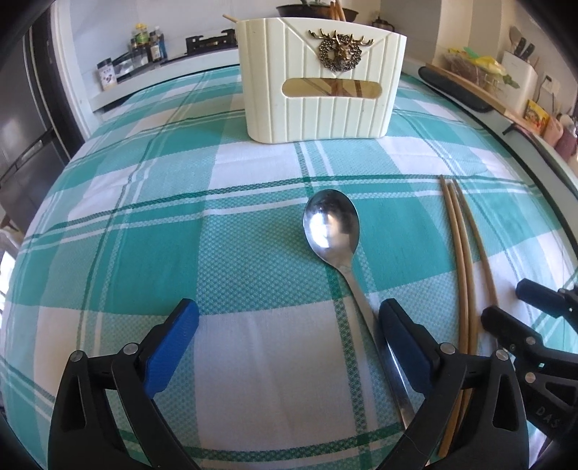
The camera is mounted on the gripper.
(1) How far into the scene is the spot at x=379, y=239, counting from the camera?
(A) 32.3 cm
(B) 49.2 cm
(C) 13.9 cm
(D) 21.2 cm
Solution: C
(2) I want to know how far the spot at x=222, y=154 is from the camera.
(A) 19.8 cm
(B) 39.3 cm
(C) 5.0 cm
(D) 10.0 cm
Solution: A
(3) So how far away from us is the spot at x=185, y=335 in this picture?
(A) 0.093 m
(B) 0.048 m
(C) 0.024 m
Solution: A
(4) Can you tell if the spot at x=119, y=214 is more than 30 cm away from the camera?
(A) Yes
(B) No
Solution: B
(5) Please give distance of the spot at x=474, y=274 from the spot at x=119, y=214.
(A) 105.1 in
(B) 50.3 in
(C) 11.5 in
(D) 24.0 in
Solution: C
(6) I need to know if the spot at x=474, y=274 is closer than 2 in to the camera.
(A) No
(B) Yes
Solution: A
